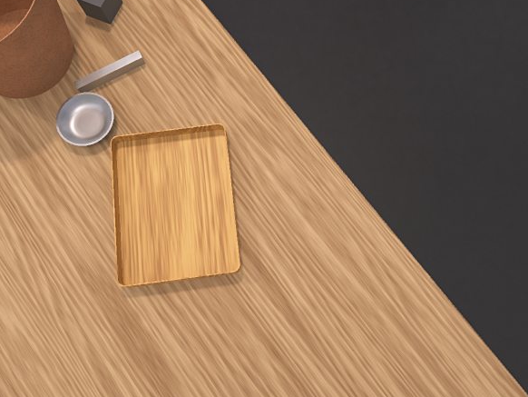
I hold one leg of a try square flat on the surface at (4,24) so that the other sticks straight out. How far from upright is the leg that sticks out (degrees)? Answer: 0 deg
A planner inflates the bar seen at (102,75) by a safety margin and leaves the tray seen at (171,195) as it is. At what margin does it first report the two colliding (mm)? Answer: 102 mm
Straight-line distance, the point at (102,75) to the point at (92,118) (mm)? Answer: 69 mm
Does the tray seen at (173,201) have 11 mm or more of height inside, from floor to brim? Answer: yes
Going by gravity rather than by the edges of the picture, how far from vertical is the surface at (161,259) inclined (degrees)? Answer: 90 deg
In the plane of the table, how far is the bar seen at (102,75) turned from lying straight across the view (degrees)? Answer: 29 deg
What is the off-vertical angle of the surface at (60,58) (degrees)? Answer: 11 deg
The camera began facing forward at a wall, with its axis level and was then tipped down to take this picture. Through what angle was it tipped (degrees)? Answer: 75 deg
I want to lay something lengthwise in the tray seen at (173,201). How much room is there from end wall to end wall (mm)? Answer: 224 mm
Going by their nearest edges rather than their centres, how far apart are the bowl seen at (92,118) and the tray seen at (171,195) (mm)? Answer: 13 mm
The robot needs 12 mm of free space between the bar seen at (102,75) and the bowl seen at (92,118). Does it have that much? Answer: no
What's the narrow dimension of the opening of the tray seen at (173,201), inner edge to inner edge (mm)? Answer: 170 mm
